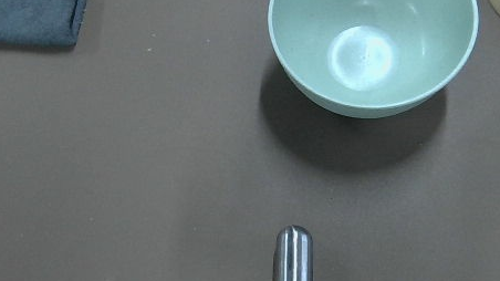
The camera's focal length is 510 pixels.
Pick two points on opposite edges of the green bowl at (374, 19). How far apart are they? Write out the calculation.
True span ≈ 13.2 cm
Opposite edges: (269, 29), (477, 29)
Apparent span = 477 − 269 = 208 px
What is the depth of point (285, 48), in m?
0.346
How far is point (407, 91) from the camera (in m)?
0.355
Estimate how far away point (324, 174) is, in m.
0.363
